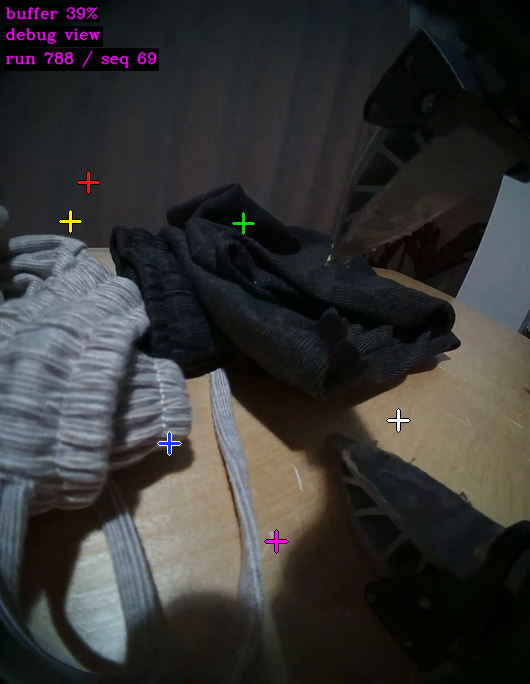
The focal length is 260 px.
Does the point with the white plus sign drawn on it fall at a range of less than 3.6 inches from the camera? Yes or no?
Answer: no
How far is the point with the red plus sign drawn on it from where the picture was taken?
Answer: 23.7 inches
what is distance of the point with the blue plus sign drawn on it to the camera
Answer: 3.0 inches
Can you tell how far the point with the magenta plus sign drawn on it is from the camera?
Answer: 2.9 inches
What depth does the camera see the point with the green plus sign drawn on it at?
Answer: 7.9 inches
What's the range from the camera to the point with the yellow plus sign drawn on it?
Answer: 24.6 inches
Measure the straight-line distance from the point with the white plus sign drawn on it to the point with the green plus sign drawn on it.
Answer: 7.0 inches
